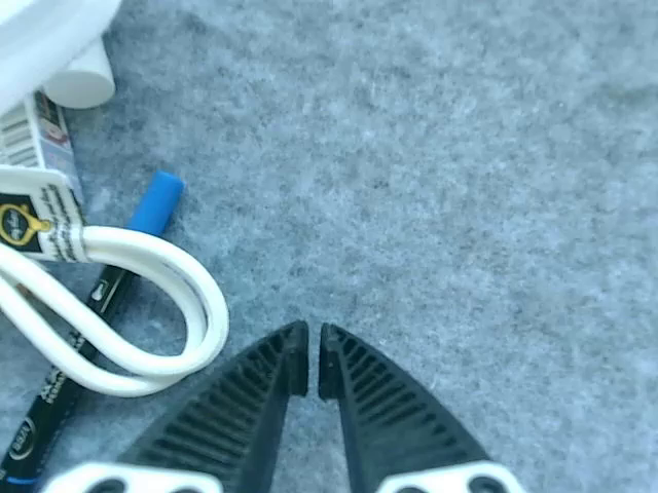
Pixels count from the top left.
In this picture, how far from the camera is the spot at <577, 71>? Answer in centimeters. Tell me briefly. The spot at <577, 71> appears at a camera distance of 14.4 centimeters.
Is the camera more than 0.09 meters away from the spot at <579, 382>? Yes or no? yes
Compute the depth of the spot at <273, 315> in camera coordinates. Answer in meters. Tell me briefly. The spot at <273, 315> sits 0.138 meters from the camera.
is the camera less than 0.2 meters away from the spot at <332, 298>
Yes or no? yes
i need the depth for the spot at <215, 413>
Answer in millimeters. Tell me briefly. From the lens, the spot at <215, 413> is about 91 millimeters away.
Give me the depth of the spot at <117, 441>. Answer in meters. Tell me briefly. From the lens, the spot at <117, 441> is about 0.135 meters away.
